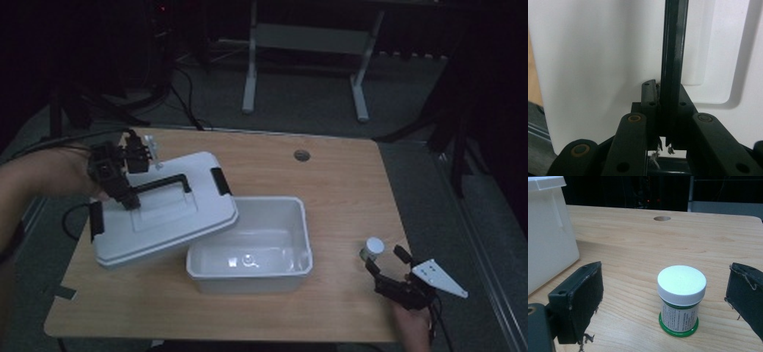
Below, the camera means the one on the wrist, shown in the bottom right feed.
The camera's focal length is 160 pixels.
Q: How wide must the gripper open to fit around the jar at (681, 298)? Round it. Don't use digits.
A: three centimetres
Q: Give me the longest visible dimension of the jar at (681, 298). Round it. Don't use digits.
A: seven centimetres
Q: Where along the depth axis is the jar at (681, 298), counting from the camera? Round it. Don't use digits.
A: twelve centimetres
